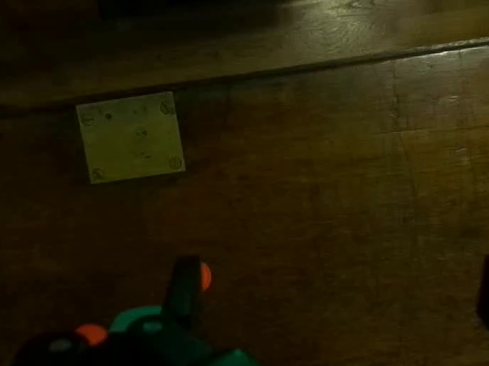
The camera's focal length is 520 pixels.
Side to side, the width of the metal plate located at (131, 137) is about 8.1 cm.
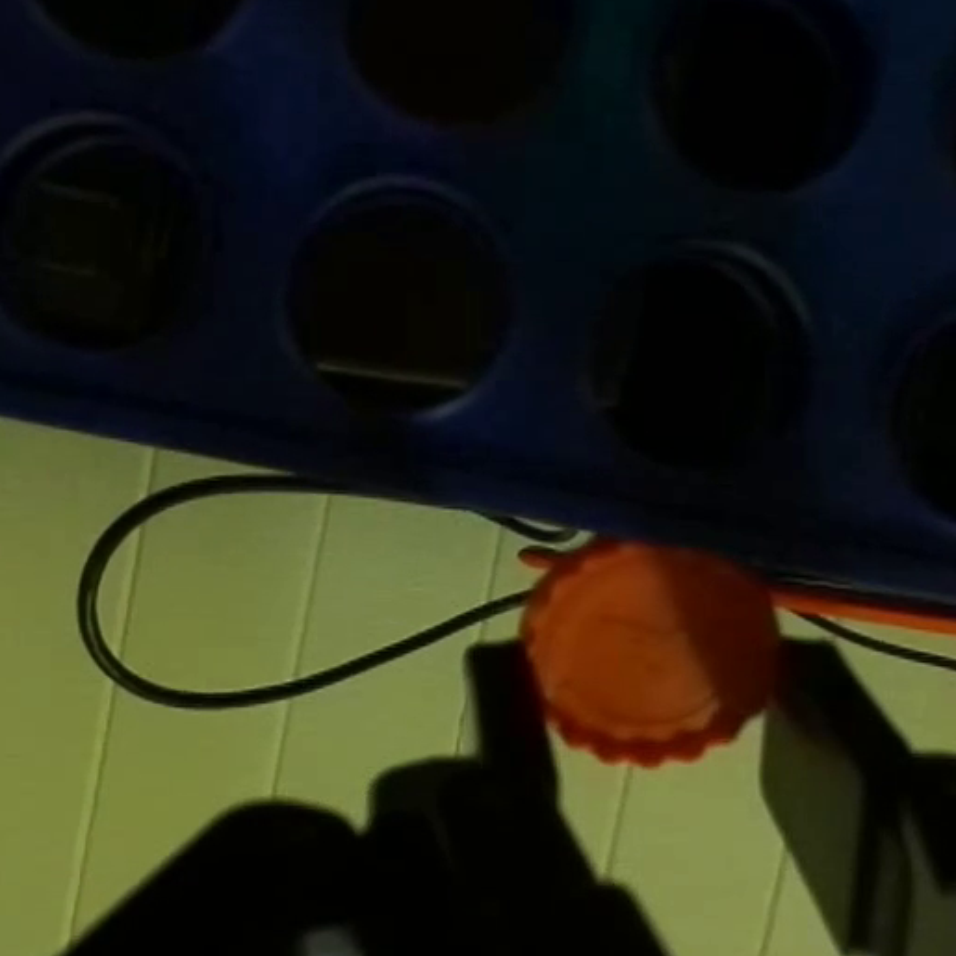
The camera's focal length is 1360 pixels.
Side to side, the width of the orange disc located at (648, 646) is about 2.9 cm.
